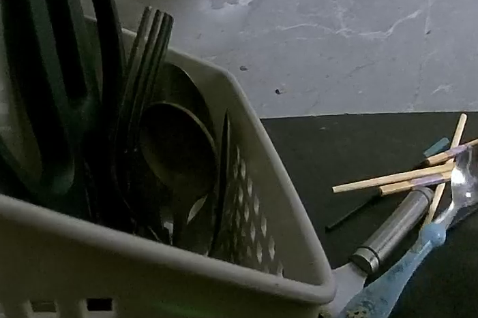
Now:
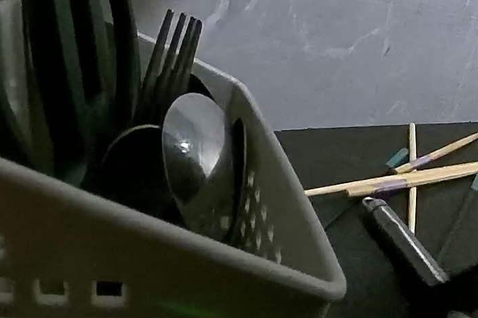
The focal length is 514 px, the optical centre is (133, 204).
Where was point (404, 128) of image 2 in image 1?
[445, 114]
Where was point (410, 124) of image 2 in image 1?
[453, 110]
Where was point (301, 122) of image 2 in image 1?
[339, 105]
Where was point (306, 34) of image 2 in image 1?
[343, 14]
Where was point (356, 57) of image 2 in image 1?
[396, 38]
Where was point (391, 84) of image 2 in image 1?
[433, 66]
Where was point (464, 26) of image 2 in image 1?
out of view
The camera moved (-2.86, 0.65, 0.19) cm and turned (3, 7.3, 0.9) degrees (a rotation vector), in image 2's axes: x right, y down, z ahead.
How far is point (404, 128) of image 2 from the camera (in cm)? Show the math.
Same point in image 1: (445, 114)
Lens distortion: too large to triangulate
Estimated depth ≈ 50.9 cm
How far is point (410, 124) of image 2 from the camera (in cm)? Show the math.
Same point in image 1: (453, 110)
Lens distortion: too large to triangulate
Estimated depth ≈ 51.4 cm
